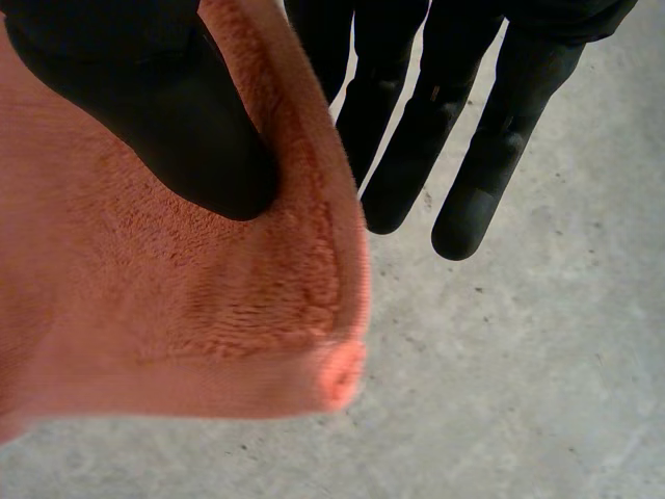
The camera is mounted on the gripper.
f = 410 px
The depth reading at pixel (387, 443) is 59 cm.
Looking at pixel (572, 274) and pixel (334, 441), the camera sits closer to pixel (334, 441).
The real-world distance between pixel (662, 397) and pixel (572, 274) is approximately 34 cm.
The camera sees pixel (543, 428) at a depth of 68 cm.
